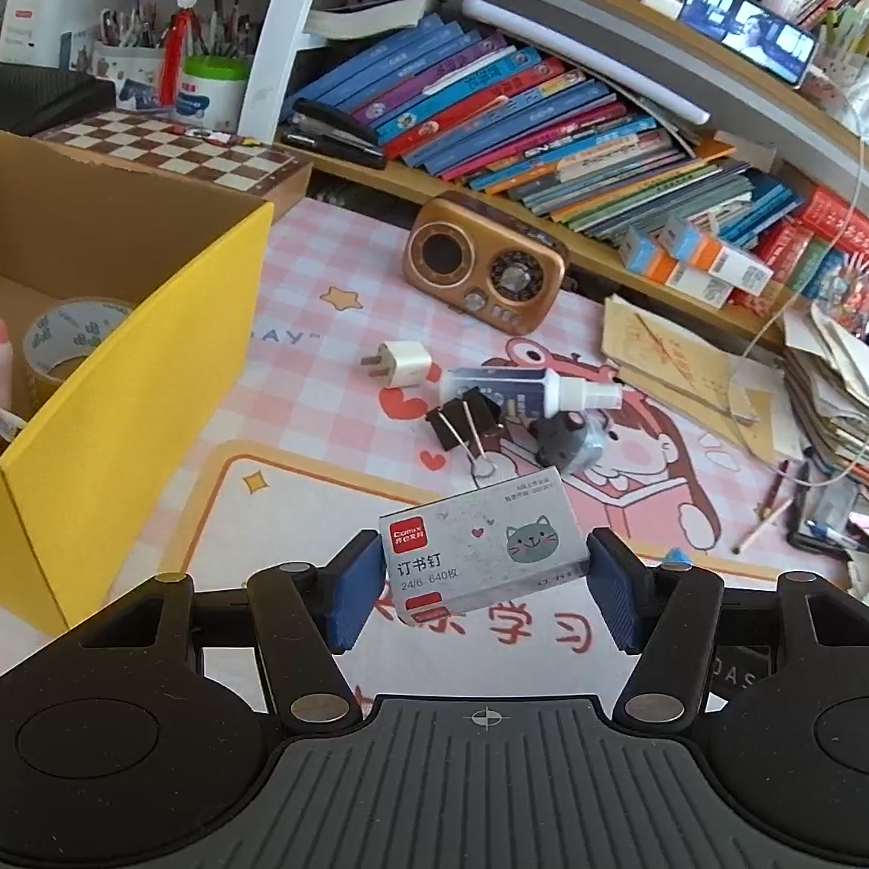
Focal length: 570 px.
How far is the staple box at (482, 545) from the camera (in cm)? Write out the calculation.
True span: about 3.0 cm
Edges: (467, 492), (499, 603)
Span in pixels = sqrt((499 - 467)^2 + (603 - 492)^2) = 116 px
Distance from the camera = focal length * true span / span in pixels = 570 * 3.0 / 116 = 14.7 cm
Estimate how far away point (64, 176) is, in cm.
26.0
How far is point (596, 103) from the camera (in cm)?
58.8
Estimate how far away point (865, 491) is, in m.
0.539
